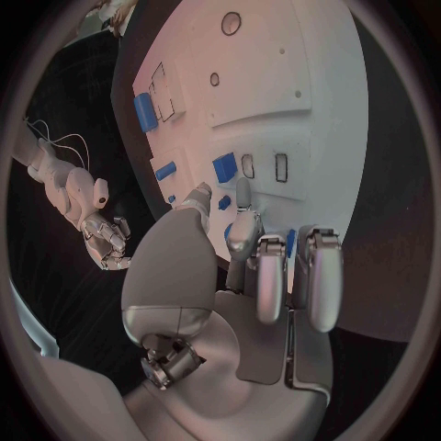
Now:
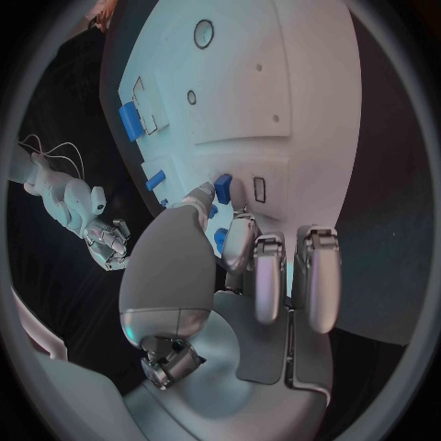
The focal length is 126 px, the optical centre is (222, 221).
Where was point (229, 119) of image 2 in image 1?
[252, 97]
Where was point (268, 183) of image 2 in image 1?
[291, 159]
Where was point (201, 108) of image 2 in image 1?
[224, 89]
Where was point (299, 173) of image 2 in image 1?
[320, 147]
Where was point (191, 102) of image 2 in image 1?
[214, 84]
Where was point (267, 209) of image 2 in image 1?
[288, 189]
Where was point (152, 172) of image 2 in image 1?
[161, 164]
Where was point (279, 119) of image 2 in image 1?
[301, 95]
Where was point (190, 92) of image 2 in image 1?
[213, 74]
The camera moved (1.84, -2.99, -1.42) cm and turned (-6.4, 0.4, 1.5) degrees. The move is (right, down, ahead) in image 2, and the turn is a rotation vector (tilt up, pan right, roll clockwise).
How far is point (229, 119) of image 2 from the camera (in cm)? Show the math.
Same point in image 1: (252, 97)
Lens distortion: too large to triangulate
Estimated depth ≈ 9.4 cm
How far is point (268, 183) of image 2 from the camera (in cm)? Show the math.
Same point in image 1: (291, 159)
Lens distortion: too large to triangulate
Estimated depth ≈ 10.8 cm
